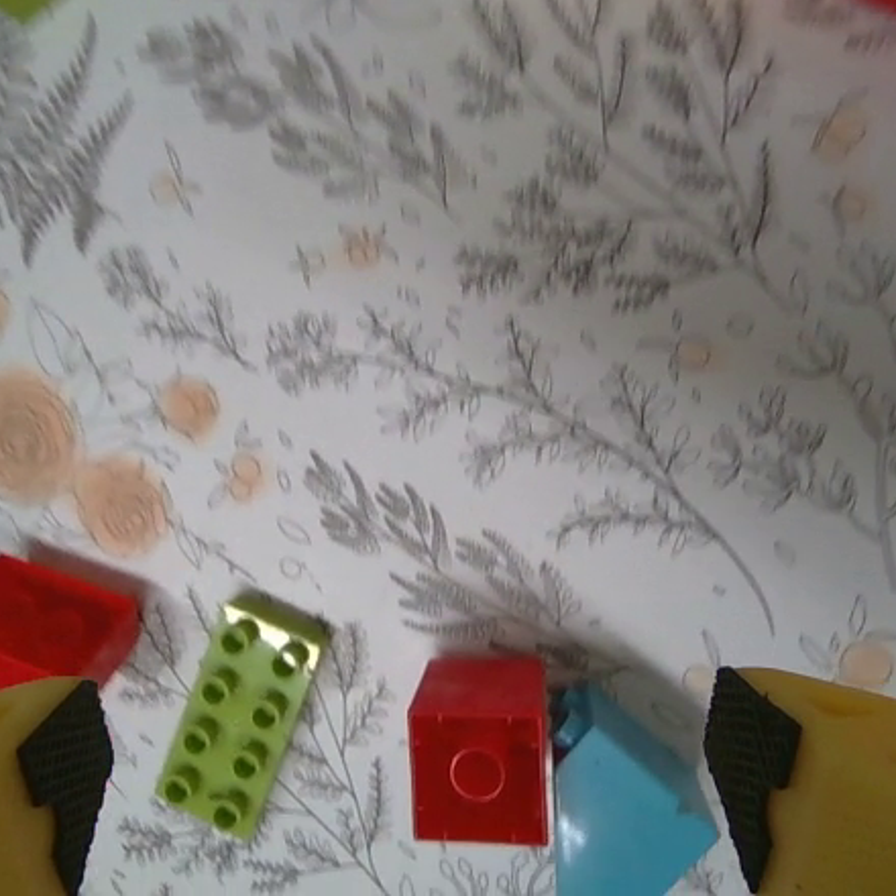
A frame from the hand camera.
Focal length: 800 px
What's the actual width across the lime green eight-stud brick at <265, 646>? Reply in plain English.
Around 1.2 inches, I'd say.
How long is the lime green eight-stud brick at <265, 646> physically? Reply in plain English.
It comes to about 2.6 inches.
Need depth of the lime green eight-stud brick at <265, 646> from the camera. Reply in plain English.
It's about 8.9 inches away.
